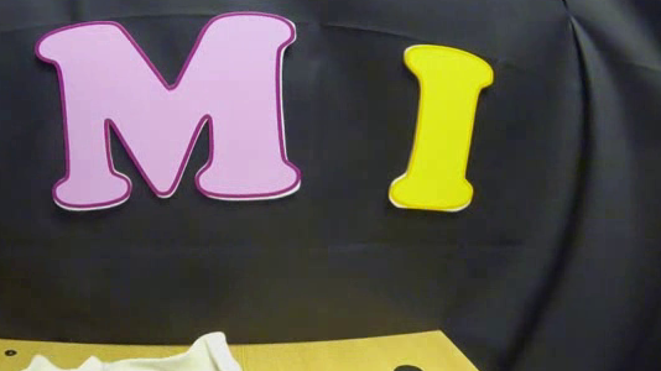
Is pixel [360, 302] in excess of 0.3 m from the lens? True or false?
true
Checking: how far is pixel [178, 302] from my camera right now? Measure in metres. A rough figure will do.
about 0.62 m
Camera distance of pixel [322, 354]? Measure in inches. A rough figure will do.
about 26 in
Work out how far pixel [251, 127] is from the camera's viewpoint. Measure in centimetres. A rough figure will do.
about 58 cm
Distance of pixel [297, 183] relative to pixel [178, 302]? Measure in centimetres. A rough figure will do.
about 31 cm
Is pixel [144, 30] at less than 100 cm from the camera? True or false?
true
